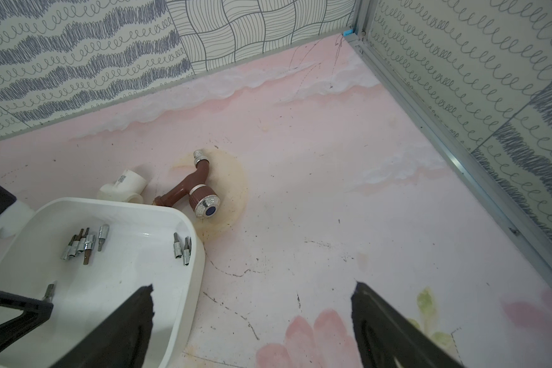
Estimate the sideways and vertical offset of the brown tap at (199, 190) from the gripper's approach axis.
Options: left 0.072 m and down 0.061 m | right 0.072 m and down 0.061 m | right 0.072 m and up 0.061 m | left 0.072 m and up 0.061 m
left 0.072 m and down 0.061 m

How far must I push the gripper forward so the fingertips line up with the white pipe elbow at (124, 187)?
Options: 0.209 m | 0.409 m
0.209 m

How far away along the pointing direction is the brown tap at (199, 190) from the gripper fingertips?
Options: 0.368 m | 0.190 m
0.190 m

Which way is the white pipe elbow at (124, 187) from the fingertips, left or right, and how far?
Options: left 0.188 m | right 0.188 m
left 0.188 m

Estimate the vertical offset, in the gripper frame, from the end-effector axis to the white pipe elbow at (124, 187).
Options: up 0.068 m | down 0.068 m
down 0.068 m

